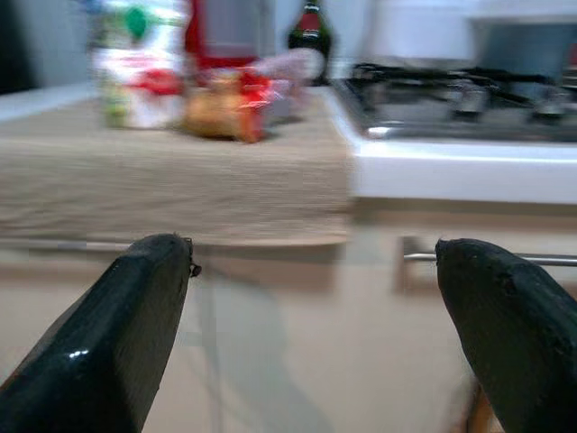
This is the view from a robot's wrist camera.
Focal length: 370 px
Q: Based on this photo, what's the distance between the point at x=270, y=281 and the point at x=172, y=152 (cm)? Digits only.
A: 15.2
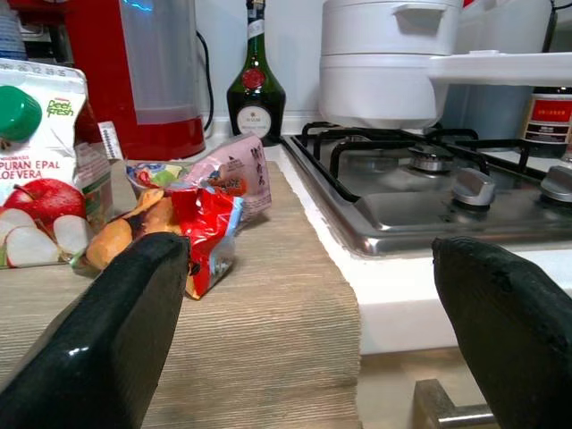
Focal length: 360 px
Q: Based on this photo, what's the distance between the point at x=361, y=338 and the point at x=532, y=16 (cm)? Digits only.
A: 61.5
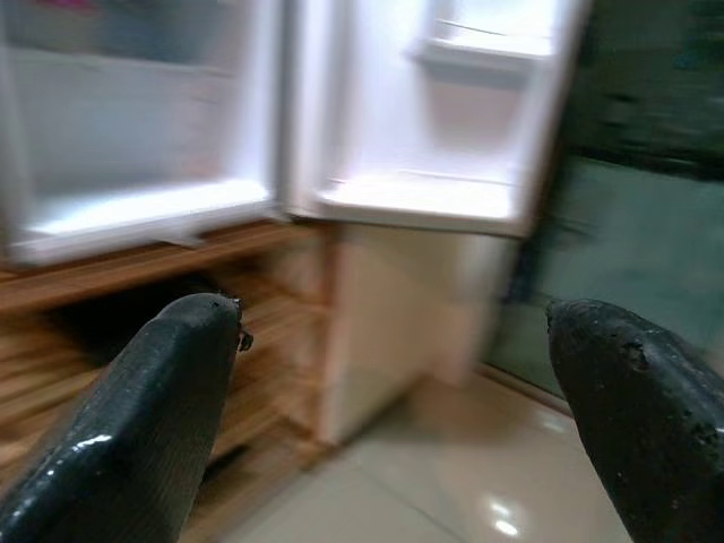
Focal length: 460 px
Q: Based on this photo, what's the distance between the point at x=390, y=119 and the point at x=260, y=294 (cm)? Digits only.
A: 38.2
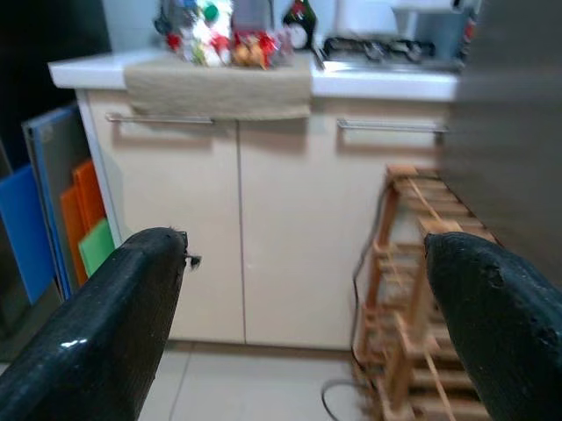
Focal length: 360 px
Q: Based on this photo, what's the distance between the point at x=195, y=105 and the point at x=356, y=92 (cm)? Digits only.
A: 28.8
